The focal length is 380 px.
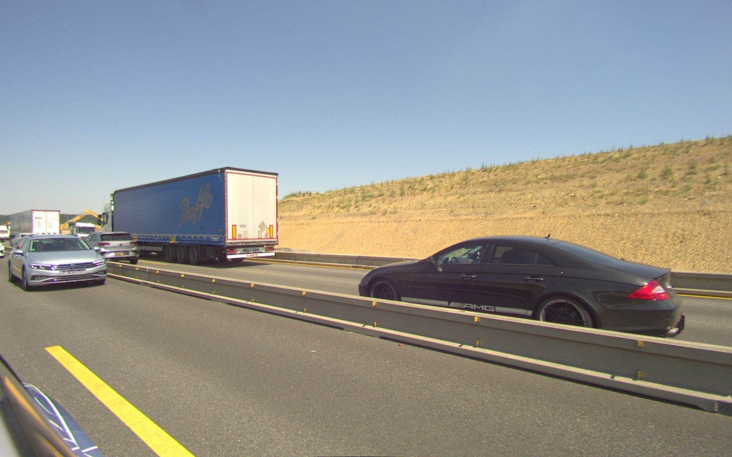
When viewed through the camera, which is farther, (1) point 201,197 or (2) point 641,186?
(2) point 641,186

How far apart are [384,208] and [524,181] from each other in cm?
2017

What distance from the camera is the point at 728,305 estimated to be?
12.9ft

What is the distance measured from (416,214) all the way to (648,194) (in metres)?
23.7

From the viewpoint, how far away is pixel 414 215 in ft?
157

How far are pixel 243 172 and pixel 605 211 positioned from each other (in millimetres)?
31999

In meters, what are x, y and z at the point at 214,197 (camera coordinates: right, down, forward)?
(-5.99, -1.17, 15.63)

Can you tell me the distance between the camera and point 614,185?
134 feet

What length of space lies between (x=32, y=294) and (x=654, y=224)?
37.2 metres

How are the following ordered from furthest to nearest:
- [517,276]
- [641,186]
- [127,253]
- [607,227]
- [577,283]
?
1. [641,186]
2. [607,227]
3. [127,253]
4. [517,276]
5. [577,283]

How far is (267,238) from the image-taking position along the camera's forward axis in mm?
15652

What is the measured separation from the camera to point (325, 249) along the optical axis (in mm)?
48519

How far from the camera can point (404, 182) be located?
65134mm

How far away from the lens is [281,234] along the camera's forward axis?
16.2 m

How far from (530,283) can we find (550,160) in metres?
52.8

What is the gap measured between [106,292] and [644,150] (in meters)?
53.7

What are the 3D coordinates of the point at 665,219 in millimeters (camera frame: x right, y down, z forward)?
(23911, -588, 29832)

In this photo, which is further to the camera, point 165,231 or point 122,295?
point 165,231

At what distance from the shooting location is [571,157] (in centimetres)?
4981

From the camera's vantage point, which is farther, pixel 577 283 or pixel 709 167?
pixel 709 167

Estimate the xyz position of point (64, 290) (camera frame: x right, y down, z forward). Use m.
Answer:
(-7.92, 1.65, 10.18)

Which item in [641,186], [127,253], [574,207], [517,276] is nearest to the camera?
[517,276]

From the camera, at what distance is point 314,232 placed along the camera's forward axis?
55.3 metres
